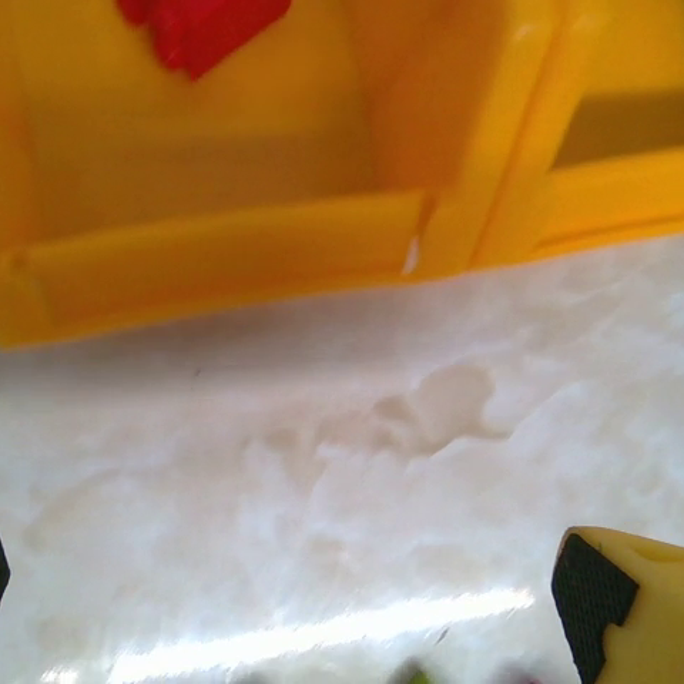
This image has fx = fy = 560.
Quick check: fingertips to the red lego at 194,32, along the approach axis, how far in centimetres?
It's 8.9 cm.
Could you tell me the side and height adjustment to line the gripper up with the red lego at 194,32 in centimetres?
2.1 cm left and 8.2 cm up.
